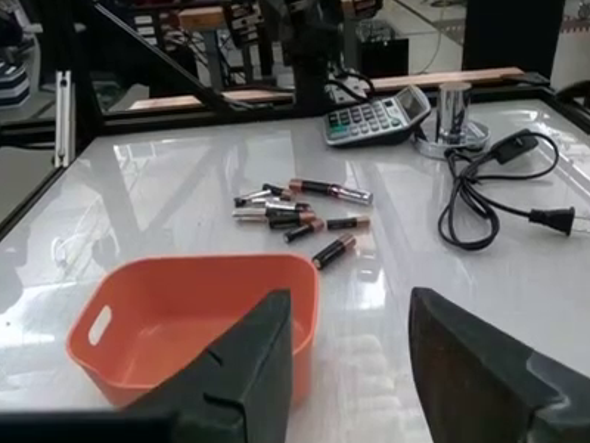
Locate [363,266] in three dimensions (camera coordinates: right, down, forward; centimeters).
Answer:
(6.0, 4.0, 42.0)

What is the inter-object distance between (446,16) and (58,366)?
476.5cm

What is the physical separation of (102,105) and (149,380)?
575mm

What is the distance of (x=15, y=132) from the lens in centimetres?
78.6

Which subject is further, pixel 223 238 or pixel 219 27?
pixel 219 27

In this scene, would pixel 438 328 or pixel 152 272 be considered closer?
pixel 438 328

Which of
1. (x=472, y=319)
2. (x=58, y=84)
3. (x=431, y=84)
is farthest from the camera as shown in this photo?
(x=431, y=84)

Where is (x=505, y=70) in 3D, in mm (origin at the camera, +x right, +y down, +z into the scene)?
(389, -279, 880)

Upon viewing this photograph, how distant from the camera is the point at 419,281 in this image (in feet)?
1.302

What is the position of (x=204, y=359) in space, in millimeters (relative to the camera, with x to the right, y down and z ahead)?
(-13, 21, 72)

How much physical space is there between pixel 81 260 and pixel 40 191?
20.1 cm

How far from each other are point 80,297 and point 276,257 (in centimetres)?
19.5

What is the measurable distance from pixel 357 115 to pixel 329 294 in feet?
1.206

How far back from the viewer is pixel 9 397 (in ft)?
1.104

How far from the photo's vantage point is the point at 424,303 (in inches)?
3.76

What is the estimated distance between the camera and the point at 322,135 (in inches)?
27.22

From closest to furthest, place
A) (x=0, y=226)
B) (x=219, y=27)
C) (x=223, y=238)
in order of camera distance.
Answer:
1. (x=223, y=238)
2. (x=0, y=226)
3. (x=219, y=27)

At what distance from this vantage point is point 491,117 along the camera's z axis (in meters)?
0.688

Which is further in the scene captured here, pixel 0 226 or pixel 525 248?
pixel 0 226

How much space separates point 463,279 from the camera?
0.391m

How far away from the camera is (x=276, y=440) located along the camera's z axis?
0.264 feet

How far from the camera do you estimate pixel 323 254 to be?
16.77 inches

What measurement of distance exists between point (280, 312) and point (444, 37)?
13.770 feet
